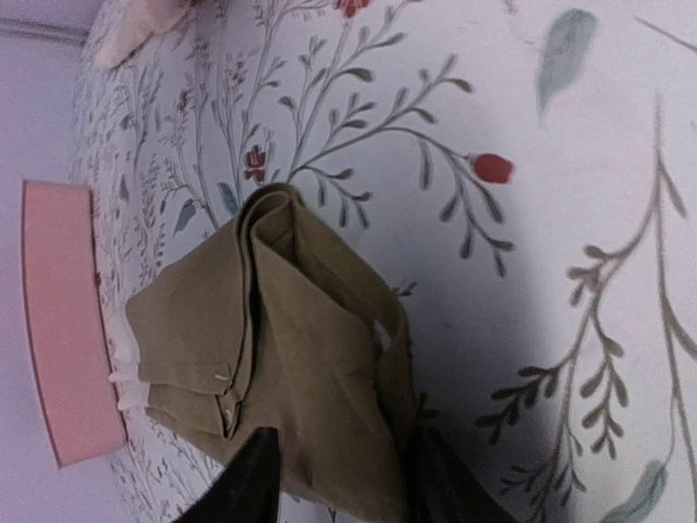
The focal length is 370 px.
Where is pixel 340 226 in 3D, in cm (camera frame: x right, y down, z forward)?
(-0.2, -0.9, 11.2)

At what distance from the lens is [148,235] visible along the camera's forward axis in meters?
0.21

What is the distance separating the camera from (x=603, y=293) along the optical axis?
6.5 centimetres

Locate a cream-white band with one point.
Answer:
[132,393]

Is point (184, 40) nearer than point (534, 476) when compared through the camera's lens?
No

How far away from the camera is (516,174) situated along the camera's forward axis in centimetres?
7.7

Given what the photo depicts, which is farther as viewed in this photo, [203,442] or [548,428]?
[203,442]

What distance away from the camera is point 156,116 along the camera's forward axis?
210mm

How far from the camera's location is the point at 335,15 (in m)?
0.11

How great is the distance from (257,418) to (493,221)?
108 millimetres

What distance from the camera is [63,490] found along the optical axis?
36.4cm

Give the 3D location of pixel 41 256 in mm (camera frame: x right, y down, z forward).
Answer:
(-294, 0, 277)

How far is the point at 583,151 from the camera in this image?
6.7 cm

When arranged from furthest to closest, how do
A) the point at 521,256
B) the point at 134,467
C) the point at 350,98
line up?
the point at 134,467
the point at 350,98
the point at 521,256

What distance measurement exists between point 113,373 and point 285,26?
0.33 metres

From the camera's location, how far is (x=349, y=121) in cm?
10.8

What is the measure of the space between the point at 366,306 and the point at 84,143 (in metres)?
0.48

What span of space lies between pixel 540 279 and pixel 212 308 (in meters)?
0.12
